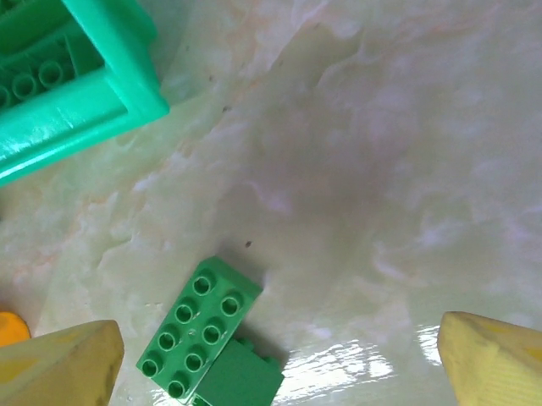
Q1. Hey, is the green brick at x=204, y=317 within 200 mm of your fingertips right now? True or false?
A1. true

Q2. to get to the green rectangular bin at x=80, y=85, which way does the gripper go and how far on each axis
Report lengths in mm. Roughly is fine. Just the number. Use signs: + is right and up and forward.
A2. [-84, 60, 78]

Q3. Does the end effector need a leftward or rightward shift to align with the small orange block at x=13, y=329?
A3. left

